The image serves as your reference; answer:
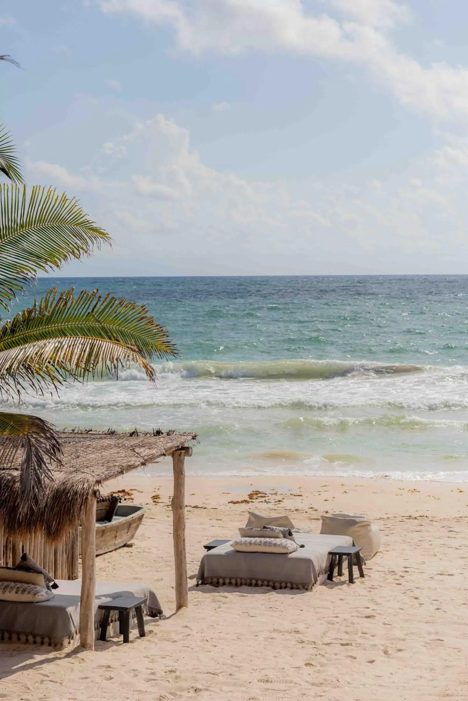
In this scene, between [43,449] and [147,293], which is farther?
[147,293]

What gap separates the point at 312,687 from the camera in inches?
241

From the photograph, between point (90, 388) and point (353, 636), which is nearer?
point (353, 636)

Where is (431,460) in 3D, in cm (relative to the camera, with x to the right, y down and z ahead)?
(433, 241, 1653)

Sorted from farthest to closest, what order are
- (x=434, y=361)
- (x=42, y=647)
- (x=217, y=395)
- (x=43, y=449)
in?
(x=434, y=361), (x=217, y=395), (x=42, y=647), (x=43, y=449)

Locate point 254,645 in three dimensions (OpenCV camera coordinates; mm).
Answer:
(199, 2814, 7176)

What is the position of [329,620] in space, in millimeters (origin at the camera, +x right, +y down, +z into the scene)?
(1000, 2830, 7891)

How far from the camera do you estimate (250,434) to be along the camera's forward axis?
19125 millimetres

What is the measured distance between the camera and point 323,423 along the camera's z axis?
65.9ft

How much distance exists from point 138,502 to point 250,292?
200 ft

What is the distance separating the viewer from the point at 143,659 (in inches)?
267

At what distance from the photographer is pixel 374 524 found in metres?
12.1

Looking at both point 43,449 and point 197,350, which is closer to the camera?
point 43,449

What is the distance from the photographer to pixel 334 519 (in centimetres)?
1051

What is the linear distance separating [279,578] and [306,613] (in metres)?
0.96

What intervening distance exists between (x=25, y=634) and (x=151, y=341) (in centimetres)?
317

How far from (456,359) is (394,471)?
19561 millimetres

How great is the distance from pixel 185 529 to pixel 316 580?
182 centimetres

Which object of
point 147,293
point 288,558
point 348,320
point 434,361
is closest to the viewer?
point 288,558

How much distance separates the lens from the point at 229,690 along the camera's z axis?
20.0 feet

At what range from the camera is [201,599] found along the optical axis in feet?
28.8

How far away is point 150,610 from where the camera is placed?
802cm

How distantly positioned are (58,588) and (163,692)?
2.12 m
